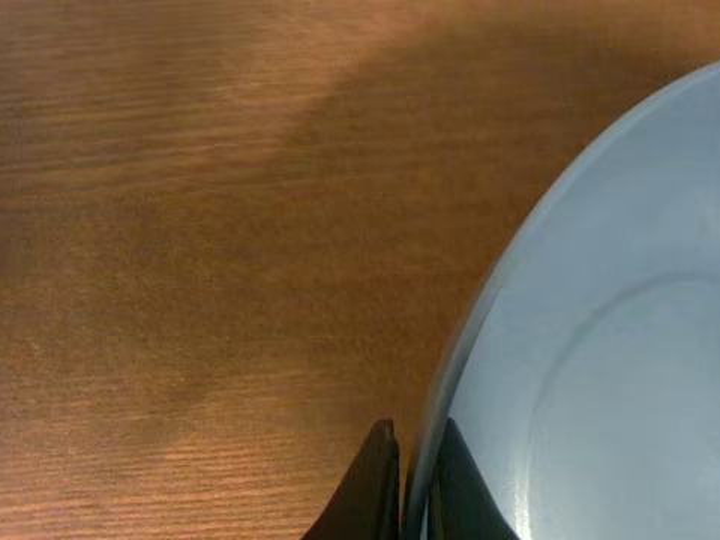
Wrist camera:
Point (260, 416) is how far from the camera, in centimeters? 16.2 centimeters
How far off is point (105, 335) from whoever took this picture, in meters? 0.172 meters
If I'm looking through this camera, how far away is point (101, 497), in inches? 6.4 inches
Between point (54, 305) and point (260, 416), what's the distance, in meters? 0.082 meters
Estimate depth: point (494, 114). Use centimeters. 17.2 centimeters
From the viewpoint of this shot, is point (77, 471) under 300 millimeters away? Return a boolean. True
